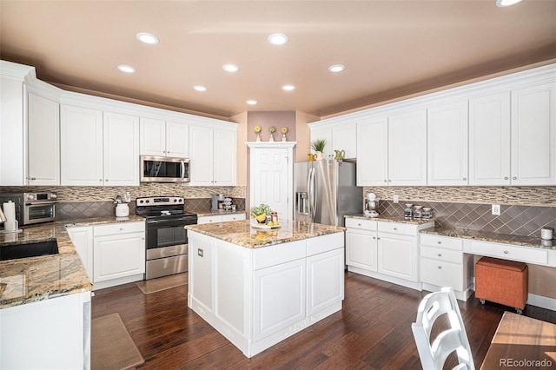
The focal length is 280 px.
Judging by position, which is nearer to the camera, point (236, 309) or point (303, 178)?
point (236, 309)

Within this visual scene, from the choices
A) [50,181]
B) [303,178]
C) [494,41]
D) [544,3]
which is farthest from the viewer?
[303,178]

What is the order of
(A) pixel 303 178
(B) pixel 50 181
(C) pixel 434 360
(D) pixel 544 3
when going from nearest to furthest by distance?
(C) pixel 434 360
(D) pixel 544 3
(B) pixel 50 181
(A) pixel 303 178

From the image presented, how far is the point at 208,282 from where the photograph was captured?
2.79m

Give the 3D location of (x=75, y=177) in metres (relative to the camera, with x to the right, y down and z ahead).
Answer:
(-2.67, -0.10, 3.67)

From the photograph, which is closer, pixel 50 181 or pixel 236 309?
pixel 236 309

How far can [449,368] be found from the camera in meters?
2.14

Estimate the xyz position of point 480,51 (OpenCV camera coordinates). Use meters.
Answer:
(2.07, -1.36, 2.83)

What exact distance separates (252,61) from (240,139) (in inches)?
91.1

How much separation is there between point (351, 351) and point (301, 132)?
366 cm

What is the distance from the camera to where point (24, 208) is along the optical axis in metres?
3.07

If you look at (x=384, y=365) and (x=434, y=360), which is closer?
(x=434, y=360)

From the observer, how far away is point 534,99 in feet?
9.63

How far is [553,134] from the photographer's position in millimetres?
2820

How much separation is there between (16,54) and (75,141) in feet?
3.66

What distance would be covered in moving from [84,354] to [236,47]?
263 centimetres

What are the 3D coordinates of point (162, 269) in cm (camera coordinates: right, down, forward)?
(-171, 125, 411)

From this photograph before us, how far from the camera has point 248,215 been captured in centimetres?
509

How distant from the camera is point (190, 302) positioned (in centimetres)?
311

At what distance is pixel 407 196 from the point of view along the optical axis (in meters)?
4.32

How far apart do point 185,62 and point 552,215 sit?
4.40m

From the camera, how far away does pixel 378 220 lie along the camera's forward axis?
4.00 metres

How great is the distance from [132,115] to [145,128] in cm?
25
